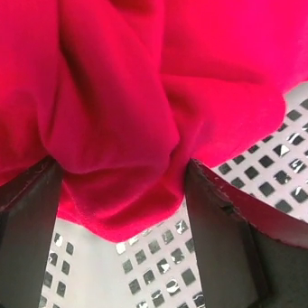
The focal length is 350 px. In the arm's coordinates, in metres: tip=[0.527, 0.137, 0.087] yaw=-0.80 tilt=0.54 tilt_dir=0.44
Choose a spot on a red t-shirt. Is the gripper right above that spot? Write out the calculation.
Red t-shirt: at (107, 34)
Spot straight below the gripper: (121, 164)
Offset right in the picture ≈ -0.009 m
Offset up in the picture ≈ 0.056 m
Picture right, in the arm's axes = (cos(yaw), sin(yaw)) = (cos(-0.80), sin(-0.80)) = (0.697, -0.717)
Picture up, in the arm's axes = (-sin(yaw), cos(yaw)) = (0.717, 0.697)
Move = offset right · picture right + offset up · picture up = -0.009 · (0.697, -0.717) + 0.056 · (0.717, 0.697) = (0.034, 0.045) m
Target = tip + move = (0.527, 0.137) + (0.034, 0.045) = (0.561, 0.182) m
Distance to move = √(0.034² + 0.045²) = 0.056 m
Lined up (within 0.02 m)? 0.056 ≥ 0.02, so no
